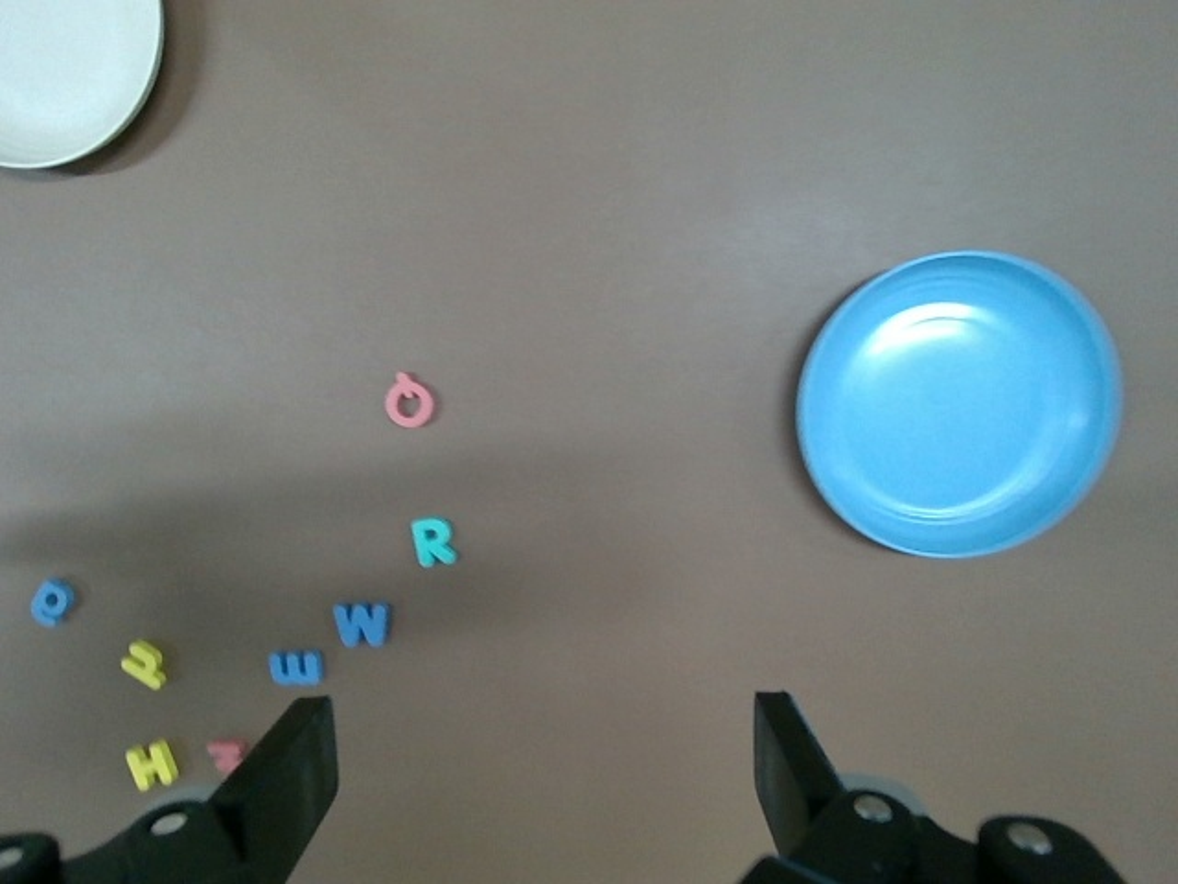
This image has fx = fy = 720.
The true width of the blue plate near (959, 396) is 20 cm.
